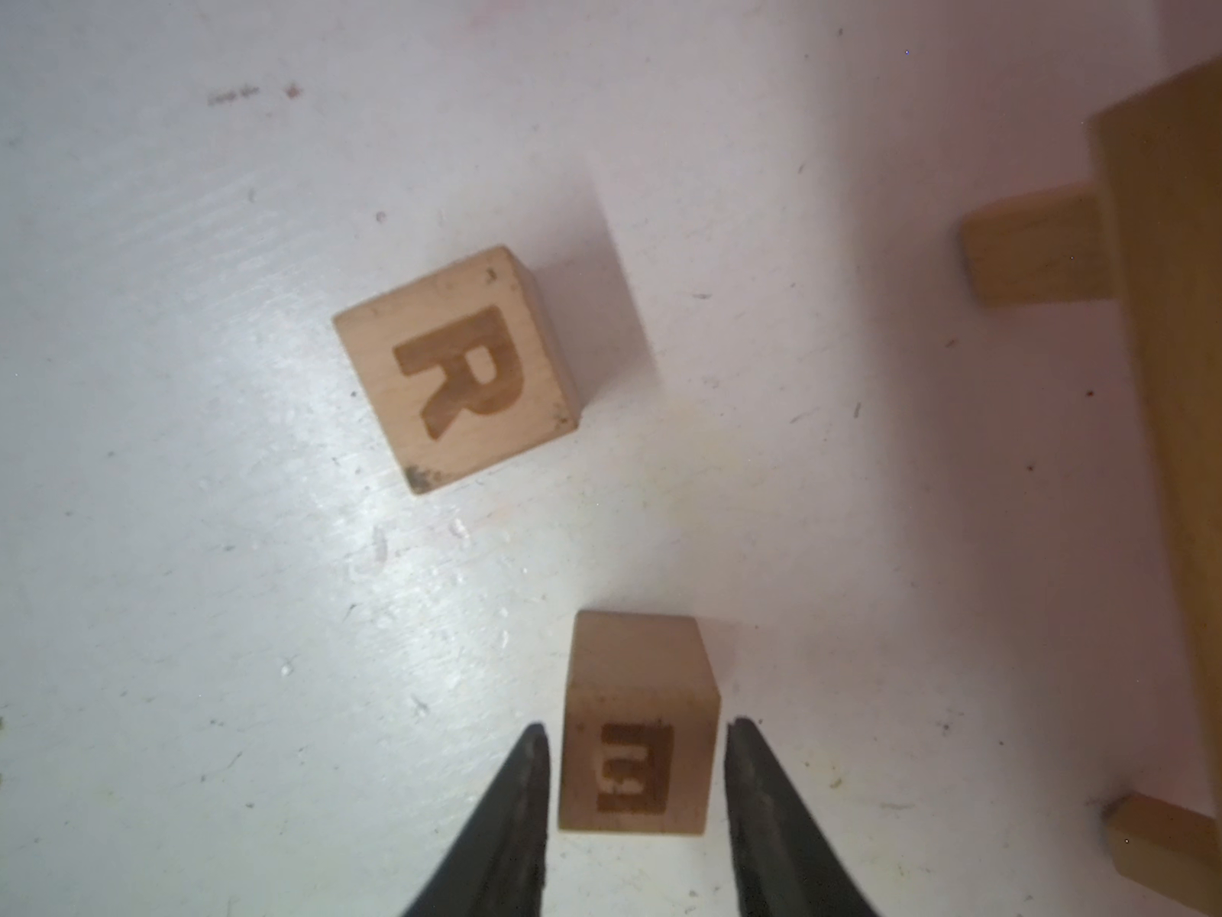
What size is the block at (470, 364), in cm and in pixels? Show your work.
Real span ≈ 3.1 cm
Edge pixels: (372, 407), (550, 331)
Span in the image = √((550 − 372)² + (407 − 331)²) = 194 px
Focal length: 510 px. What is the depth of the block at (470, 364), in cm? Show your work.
Depth = focal length × real span ÷ span in the image = 510 × 3.1 ÷ 194 = 8.1 cm
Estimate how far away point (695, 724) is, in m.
0.087
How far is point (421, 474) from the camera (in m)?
0.085
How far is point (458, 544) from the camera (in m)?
0.118
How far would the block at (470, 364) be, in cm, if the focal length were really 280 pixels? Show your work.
Depth = focal length × real span ÷ span in the image = 280 × 3.1 ÷ 194 = 4.5 cm
